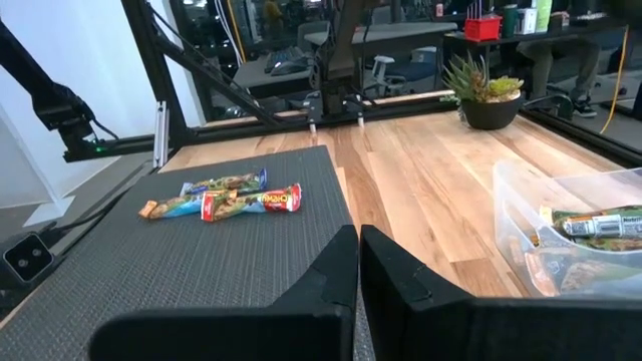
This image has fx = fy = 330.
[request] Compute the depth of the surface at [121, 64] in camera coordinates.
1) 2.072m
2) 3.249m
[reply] 2
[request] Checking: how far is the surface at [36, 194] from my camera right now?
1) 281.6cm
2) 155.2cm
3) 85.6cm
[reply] 1
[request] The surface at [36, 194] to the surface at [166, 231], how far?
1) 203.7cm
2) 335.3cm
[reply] 2
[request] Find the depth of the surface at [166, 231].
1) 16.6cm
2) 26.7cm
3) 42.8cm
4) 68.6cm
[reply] 3
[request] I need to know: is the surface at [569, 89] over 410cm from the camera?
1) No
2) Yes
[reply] 1
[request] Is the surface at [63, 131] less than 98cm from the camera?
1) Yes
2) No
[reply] 1
